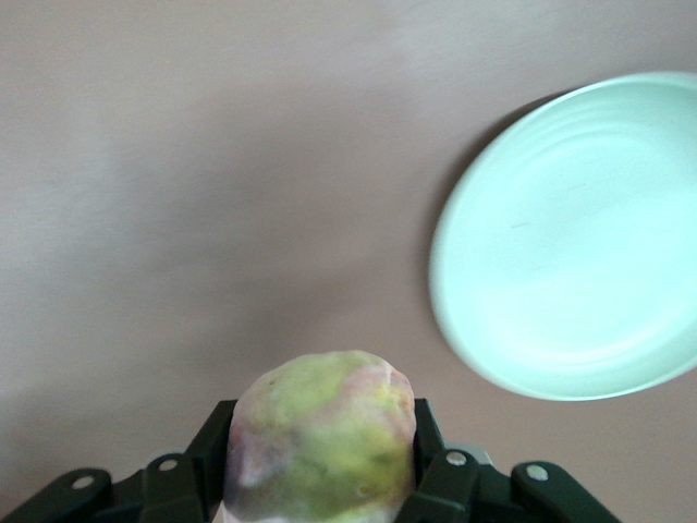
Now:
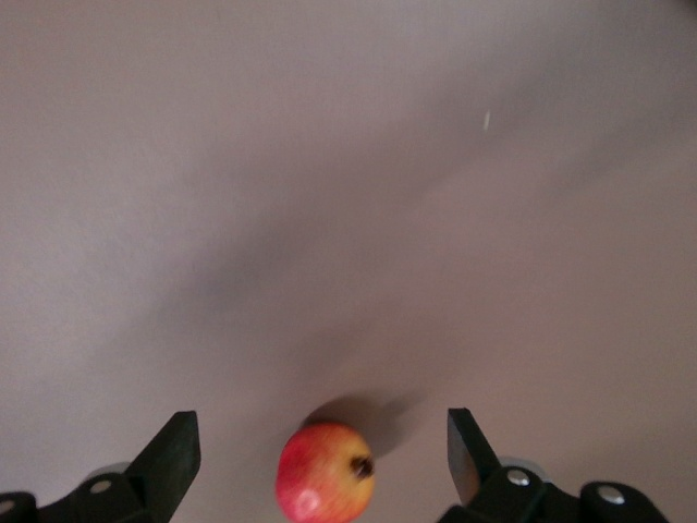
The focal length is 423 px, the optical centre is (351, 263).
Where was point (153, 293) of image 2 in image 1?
[21, 431]
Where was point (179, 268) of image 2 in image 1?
[48, 419]
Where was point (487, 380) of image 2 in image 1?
out of view
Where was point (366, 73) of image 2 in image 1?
[222, 334]
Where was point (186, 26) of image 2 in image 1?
[90, 271]
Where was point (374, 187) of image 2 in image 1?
[216, 403]
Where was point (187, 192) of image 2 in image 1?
[68, 371]
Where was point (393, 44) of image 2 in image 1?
[245, 322]
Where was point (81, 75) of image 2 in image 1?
out of view
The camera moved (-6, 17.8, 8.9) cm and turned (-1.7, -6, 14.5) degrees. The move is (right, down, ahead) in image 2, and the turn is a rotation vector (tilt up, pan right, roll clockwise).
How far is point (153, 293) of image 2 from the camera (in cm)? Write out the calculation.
Same point in image 1: (21, 431)
Lens distortion: small
With the camera's turn undone = (21, 431) rotated by (1.7, 6, -14.5) degrees = (136, 472)
Shift in y = 472 − 293 = 179 px
Pixels from centre = 472 − 263 = 209 px
Depth = (focal length × move down − pixels from centre × move ahead) ÷ shift = (423 × 17.8 − 209 × 8.9) ÷ 179 = (7529.4 − 1860.1) ÷ 179 = 5669.3 ÷ 179 = 31.7 cm
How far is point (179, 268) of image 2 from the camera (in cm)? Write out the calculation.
Same point in image 1: (48, 419)
Lens distortion: small
With the camera's turn undone = (48, 419) rotated by (1.7, 6, -14.5) degrees = (156, 456)
Shift in y = 456 − 268 = 188 px
Pixels from centre = 456 − 263 = 193 px
Depth = (focal length × move down − pixels from centre × move ahead) ÷ shift = (423 × 17.8 − 193 × 8.9) ÷ 188 = (7529.4 − 1717.7) ÷ 188 = 5811.7 ÷ 188 = 30.9 cm
